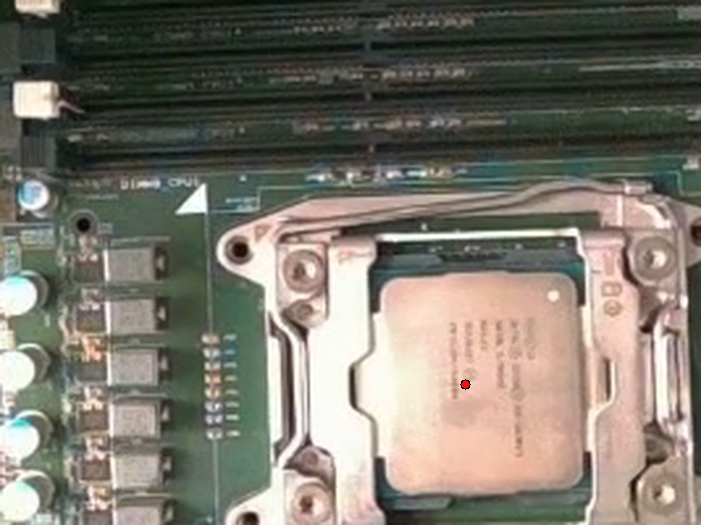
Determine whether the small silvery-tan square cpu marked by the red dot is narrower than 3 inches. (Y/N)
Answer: Y
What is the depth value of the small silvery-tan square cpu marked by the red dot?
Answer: approx. 8.0 inches
